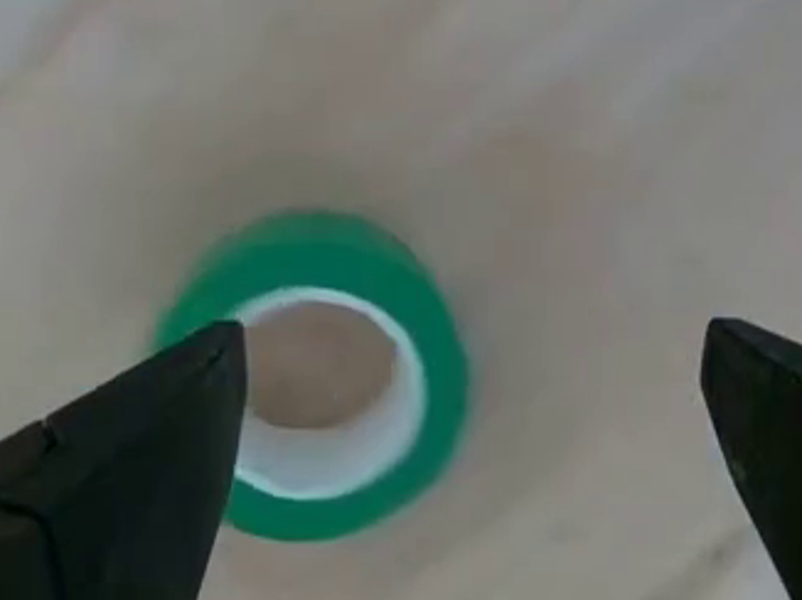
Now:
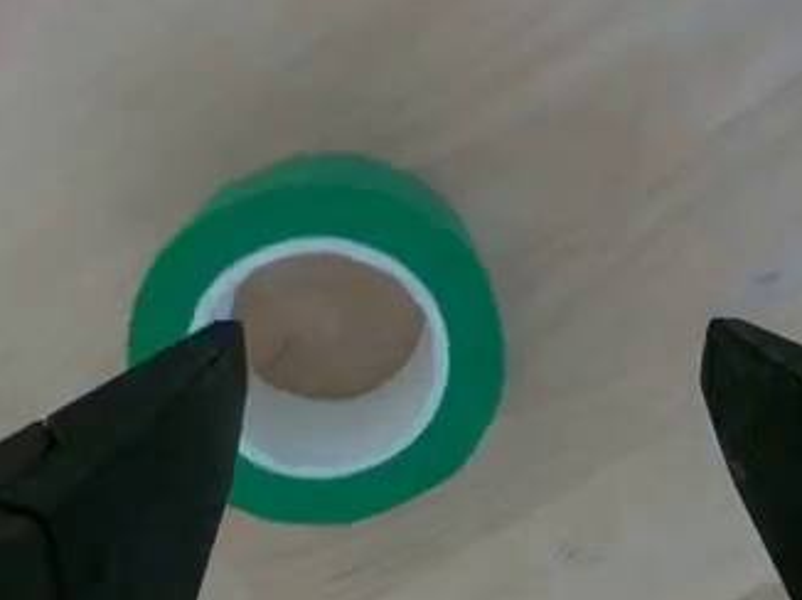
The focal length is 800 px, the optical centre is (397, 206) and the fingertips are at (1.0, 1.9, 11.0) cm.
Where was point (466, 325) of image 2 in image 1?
[433, 349]
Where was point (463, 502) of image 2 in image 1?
[457, 506]
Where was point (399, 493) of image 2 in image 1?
[391, 503]
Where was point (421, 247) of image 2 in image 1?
[383, 284]
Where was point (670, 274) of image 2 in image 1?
[605, 280]
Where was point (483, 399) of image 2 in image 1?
[452, 412]
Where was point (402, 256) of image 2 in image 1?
[367, 295]
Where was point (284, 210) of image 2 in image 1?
[256, 270]
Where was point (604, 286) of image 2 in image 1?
[549, 297]
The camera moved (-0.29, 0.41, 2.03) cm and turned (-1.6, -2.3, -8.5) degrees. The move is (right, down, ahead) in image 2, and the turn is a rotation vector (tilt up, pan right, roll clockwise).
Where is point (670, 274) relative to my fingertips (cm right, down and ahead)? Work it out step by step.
Match in image 1: (605, 280)
Lens distortion: small
With the camera's turn undone = (605, 280) rotated by (1.6, 2.3, 8.5) degrees = (627, 291)
Disparity in x = 627 - 670 = -43 px
Pixels from centre = 627 - 397 = 230 px
Depth = (focal length · move right - pixels from centre · move ahead) / disparity = (800 · (-0.29) - 230 · 2.03) / (-43) = (-232 - 466.9) / (-43) = -698.9 / (-43) = 16.3 cm
Right of the camera = (x - centre x) · depth / focal length = (670 - 397) · 16.3 / 800 = 5.6 cm
Down from the camera = (y - centre y) · depth / focal length = (274 - 206) · 16.3 / 800 = 1.4 cm
Offset = (right, down, depth) - fingertips = (5.6, 1.4, 16.3) - (1.0, 1.9, 11.0) = (4.6, -0.5, 5.3) cm
If I closed now, would that point be between the fingertips? no
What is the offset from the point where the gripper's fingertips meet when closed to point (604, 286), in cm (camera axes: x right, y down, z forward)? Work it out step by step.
Match in image 1: (549, 297)
Lens distortion: small
With the camera's turn undone = (549, 297) rotated by (1.6, 2.3, 8.5) degrees = (568, 299)
Disparity in x = 568 - 604 = -36 px
Pixels from centre = 568 - 397 = 171 px
Depth = (focal length · move right - pixels from centre · move ahead) / disparity = (800 · (-0.29) - 171 · 2.03) / (-36) = (-232 - 347.13) / (-36) = -579.13 / (-36) = 16.1 cm
Right of the camera = (x - centre x) · depth / focal length = (604 - 397) · 16.1 / 800 = 4.2 cm
Down from the camera = (y - centre y) · depth / focal length = (286 - 206) · 16.1 / 800 = 1.6 cm
Offset = (right, down, depth) - fingertips = (4.2, 1.6, 16.1) - (1.0, 1.9, 11.0) = (3.2, -0.3, 5.1) cm
If I closed now, would that point be between the fingertips? no
